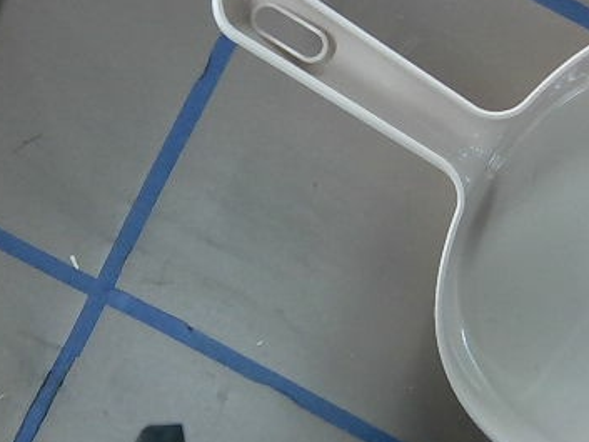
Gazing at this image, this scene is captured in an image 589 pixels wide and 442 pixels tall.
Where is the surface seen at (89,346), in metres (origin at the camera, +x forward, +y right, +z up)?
(0.418, -0.107, -0.066)

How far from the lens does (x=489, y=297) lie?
38.6 cm

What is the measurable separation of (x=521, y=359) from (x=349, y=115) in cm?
15.0

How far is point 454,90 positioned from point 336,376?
15.6 centimetres

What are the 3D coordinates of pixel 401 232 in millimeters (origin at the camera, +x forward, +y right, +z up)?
(391, 54, -6)

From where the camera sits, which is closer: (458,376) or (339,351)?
(458,376)

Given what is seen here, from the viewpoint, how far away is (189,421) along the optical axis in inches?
16.18

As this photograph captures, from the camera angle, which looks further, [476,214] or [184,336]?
[184,336]

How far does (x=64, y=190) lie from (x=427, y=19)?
0.675ft

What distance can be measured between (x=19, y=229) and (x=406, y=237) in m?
0.20

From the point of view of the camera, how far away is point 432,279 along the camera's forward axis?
390 mm

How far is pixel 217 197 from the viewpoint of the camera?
0.41 m

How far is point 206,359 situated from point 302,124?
0.13 m

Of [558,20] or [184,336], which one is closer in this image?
[558,20]

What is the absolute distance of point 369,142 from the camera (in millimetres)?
392

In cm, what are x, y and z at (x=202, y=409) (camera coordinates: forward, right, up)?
(41.0, -4.7, -9.8)

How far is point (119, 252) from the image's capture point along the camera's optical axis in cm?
41.3

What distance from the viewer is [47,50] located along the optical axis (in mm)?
415

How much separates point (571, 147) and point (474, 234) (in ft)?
0.21

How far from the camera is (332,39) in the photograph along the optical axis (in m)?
0.39

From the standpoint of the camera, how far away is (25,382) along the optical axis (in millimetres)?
423
